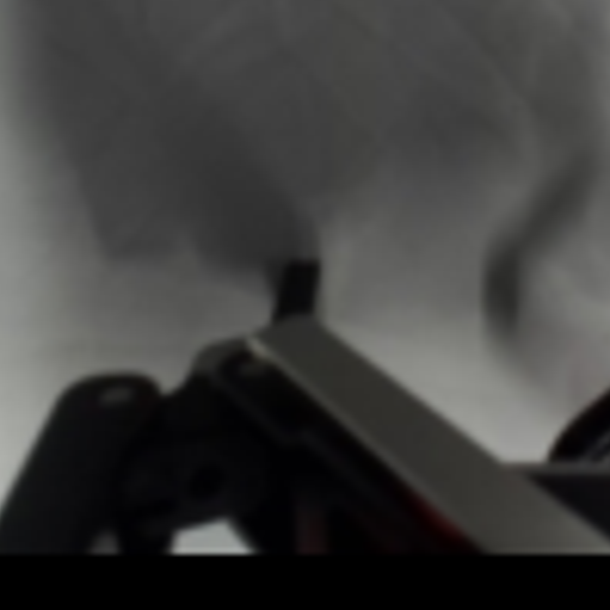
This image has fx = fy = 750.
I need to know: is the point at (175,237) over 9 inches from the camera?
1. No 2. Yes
1. No
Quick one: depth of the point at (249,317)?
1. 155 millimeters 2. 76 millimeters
1. 155 millimeters
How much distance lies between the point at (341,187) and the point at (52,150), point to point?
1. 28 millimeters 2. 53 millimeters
2. 53 millimeters
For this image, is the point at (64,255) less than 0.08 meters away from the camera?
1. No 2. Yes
1. No
